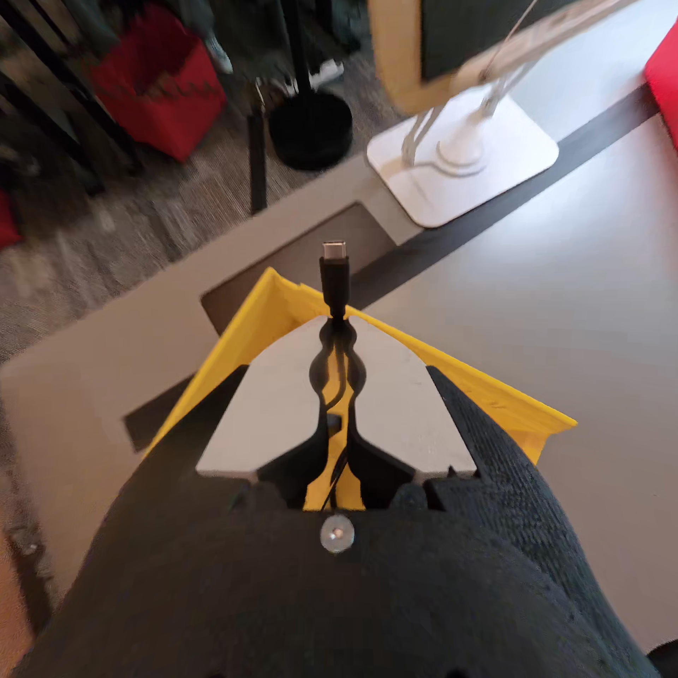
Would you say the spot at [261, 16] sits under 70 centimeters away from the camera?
nope
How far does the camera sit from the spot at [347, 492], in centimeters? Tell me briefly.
The camera sees the spot at [347, 492] at a depth of 30.3 centimeters.
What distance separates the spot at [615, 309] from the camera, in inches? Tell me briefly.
The range from the camera to the spot at [615, 309] is 13.1 inches.
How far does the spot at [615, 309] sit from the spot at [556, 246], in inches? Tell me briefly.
Taking depth into account, the spot at [556, 246] and the spot at [615, 309] are 3.9 inches apart.
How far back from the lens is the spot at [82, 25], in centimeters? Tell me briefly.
The spot at [82, 25] appears at a camera distance of 116.1 centimeters.
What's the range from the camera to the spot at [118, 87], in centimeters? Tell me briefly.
In this image, the depth of the spot at [118, 87] is roughly 107.9 centimeters.
